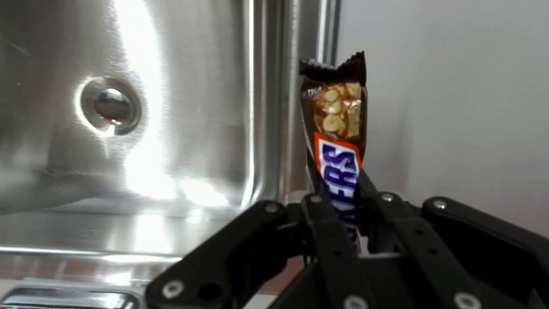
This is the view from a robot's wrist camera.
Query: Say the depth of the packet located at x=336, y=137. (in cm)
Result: 14.4
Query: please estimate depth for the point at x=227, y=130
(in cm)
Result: 35.3
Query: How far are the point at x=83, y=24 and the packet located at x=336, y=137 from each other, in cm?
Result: 32.3
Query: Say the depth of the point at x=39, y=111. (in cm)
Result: 36.5
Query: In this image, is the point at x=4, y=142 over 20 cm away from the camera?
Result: Yes
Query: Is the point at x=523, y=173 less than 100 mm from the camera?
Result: No
